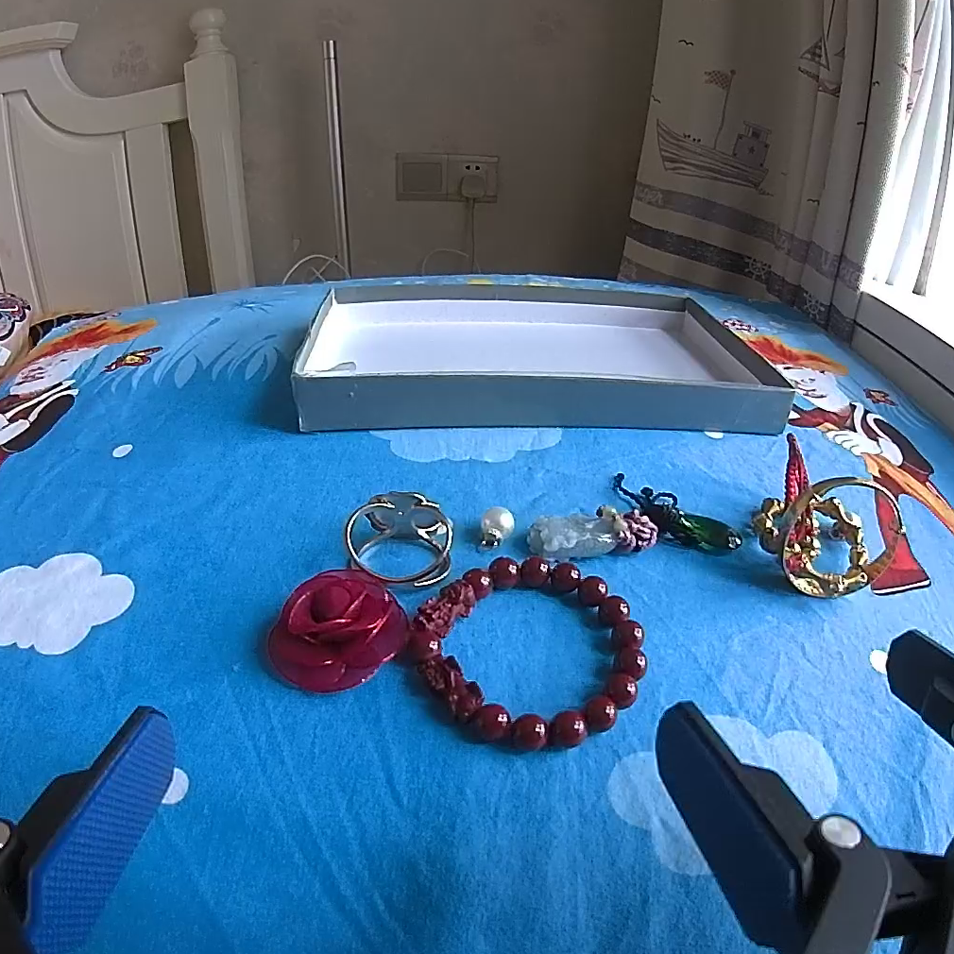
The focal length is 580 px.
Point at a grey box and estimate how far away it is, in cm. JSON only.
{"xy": [389, 355], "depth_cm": 37.9}
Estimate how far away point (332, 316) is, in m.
0.407
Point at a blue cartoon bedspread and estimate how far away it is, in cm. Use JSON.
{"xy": [352, 896], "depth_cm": 13.5}
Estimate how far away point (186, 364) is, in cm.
38.8
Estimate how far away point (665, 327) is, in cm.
42.2
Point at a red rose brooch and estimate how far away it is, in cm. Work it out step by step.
Location: (342, 624)
Edges: (283, 676), (385, 587)
Size in the image = √((385 − 283)² + (676 − 587)²) = 135 px
Physical size ≈ 4.5 cm
Distance = focal length × physical size ÷ size in the image = 580 × 4.5 ÷ 135 = 19.3 cm
